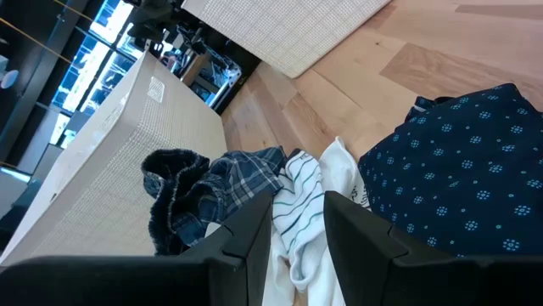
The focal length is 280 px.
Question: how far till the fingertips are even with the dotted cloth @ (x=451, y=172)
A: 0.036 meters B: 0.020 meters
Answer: A

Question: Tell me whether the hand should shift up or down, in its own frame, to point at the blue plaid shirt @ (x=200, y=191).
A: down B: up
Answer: A

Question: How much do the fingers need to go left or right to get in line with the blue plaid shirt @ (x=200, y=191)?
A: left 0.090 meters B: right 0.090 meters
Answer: A

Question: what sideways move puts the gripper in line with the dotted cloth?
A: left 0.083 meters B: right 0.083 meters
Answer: B

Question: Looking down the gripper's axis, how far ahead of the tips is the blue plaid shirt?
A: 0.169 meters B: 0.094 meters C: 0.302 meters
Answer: A

